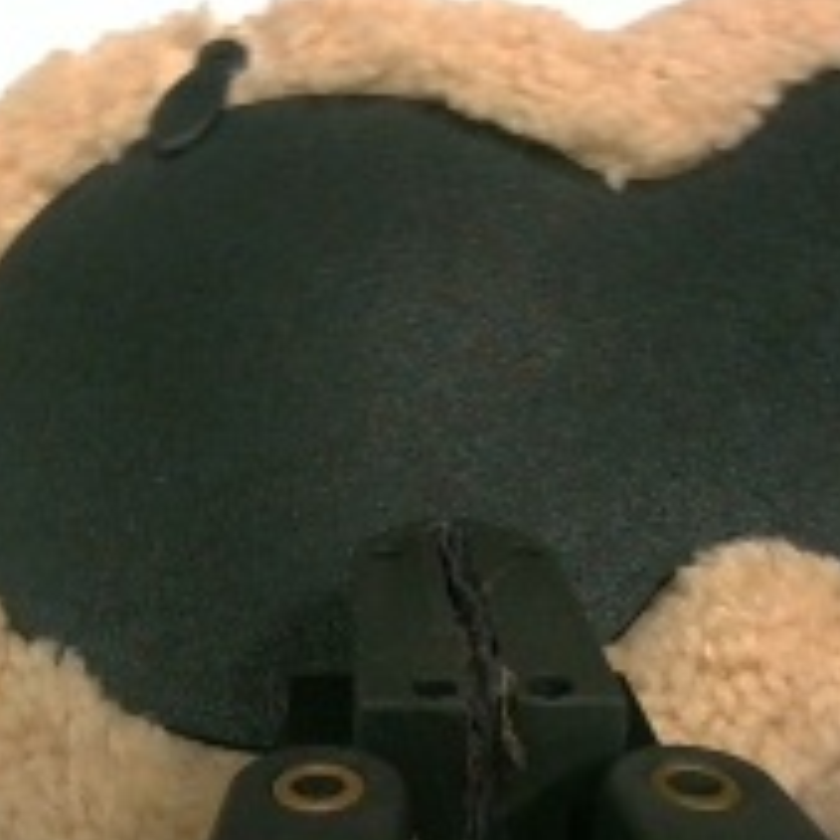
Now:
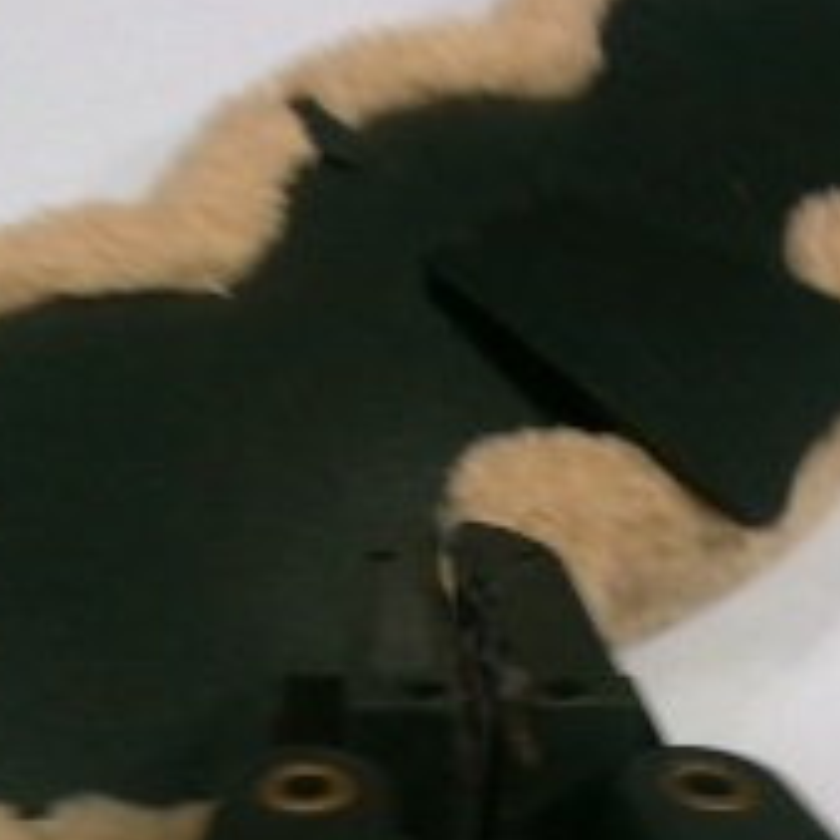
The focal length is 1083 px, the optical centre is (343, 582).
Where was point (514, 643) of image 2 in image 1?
on the gripper
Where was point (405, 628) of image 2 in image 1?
on the gripper
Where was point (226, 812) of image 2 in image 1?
on the gripper
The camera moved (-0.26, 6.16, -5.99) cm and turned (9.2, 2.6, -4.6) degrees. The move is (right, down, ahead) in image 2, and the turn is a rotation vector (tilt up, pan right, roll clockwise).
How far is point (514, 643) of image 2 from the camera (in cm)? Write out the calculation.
Match in image 1: it moves with the camera, so can't triangulate
Depth ≈ 8.6 cm
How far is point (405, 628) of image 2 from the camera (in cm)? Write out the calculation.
Match in image 1: it moves with the camera, so can't triangulate
Depth ≈ 9.0 cm
